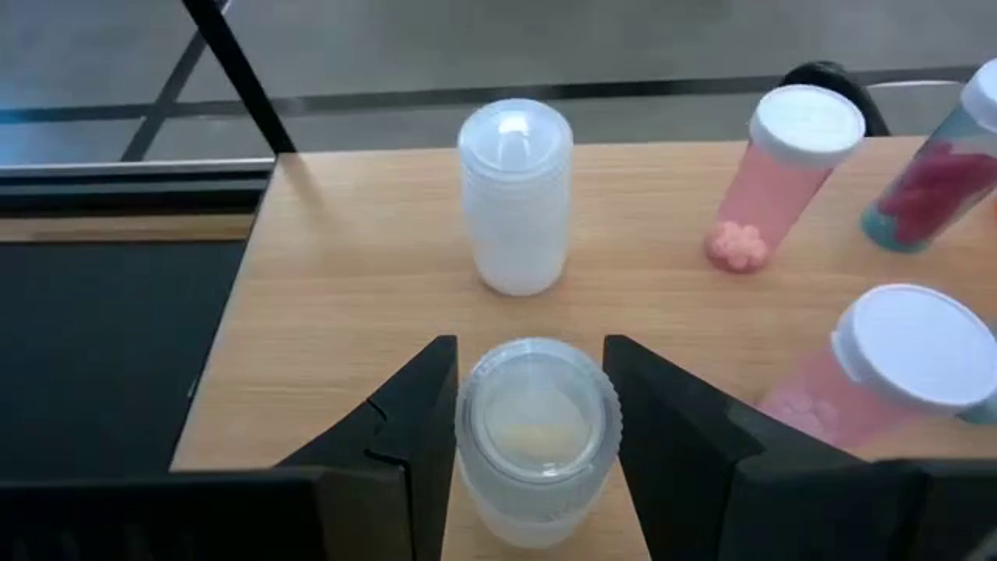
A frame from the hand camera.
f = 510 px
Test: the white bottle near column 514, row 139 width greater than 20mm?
yes

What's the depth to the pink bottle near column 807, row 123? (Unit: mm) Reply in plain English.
The camera is 133mm from the pink bottle near column 807, row 123.

